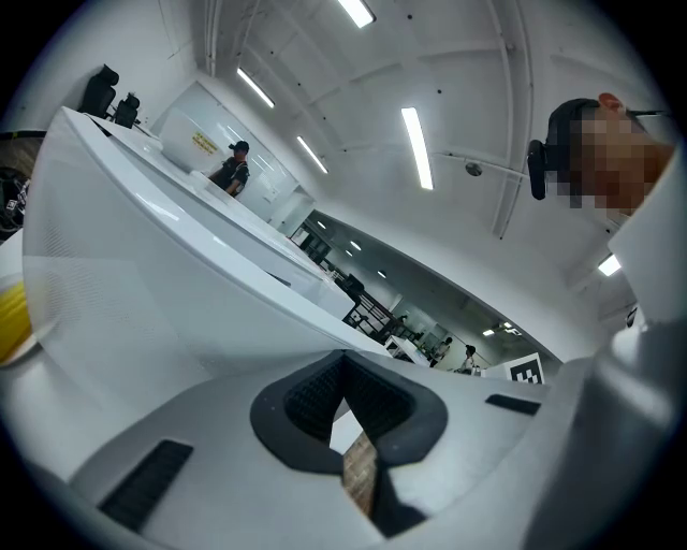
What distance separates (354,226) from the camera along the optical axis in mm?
4196

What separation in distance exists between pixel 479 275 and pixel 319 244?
4.36 meters

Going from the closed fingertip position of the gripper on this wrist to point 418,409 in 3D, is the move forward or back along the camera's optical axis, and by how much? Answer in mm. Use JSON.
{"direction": "back", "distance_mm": 61}

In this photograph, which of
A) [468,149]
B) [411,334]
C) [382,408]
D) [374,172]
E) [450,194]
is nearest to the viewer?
[382,408]

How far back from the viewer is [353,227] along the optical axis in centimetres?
420.0

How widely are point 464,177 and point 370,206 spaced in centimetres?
237.2

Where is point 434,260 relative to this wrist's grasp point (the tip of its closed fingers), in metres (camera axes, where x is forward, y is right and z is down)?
(2.772, 1.765, -0.272)

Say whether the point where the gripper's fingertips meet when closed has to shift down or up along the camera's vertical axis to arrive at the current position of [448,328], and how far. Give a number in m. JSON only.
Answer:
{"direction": "down", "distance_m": 1.609}

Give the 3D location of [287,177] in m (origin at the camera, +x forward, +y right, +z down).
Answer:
(4.519, -1.737, -2.954)

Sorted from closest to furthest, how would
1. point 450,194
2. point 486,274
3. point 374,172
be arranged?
point 486,274
point 450,194
point 374,172

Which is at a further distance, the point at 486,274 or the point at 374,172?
the point at 374,172

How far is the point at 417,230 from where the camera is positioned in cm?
325.9

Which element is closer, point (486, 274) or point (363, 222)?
point (486, 274)

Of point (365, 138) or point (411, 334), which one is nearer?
point (365, 138)

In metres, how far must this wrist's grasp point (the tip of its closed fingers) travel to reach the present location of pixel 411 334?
5.13

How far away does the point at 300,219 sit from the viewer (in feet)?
17.66

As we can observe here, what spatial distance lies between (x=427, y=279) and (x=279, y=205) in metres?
5.15

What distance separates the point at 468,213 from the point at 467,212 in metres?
0.03

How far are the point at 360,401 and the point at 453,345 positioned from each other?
575.2 cm

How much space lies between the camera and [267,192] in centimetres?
439.5

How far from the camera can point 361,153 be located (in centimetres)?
348.6

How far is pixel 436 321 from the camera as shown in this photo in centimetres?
424.6

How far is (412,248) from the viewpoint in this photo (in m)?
3.19

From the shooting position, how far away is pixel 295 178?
15.405 ft

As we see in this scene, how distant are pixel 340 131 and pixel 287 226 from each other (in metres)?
3.36

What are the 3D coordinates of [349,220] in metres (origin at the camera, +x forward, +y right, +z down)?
(4.362, 0.190, -1.417)

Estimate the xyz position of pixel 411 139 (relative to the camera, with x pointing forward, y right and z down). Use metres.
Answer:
(1.544, 0.835, -1.607)
